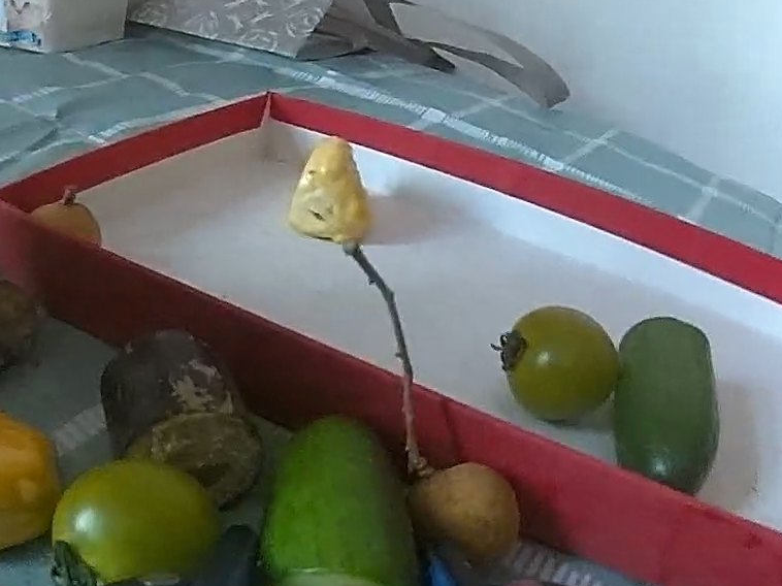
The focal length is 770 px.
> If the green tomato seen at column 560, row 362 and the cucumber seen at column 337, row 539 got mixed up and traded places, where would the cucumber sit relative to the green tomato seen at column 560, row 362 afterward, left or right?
Right
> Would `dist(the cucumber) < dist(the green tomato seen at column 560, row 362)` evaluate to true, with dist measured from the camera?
Yes
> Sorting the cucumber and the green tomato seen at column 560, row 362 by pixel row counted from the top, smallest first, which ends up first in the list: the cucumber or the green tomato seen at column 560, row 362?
The green tomato
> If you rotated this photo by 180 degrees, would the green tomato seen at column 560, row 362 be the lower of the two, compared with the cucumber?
Yes
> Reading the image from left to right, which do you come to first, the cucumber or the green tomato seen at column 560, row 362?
The cucumber
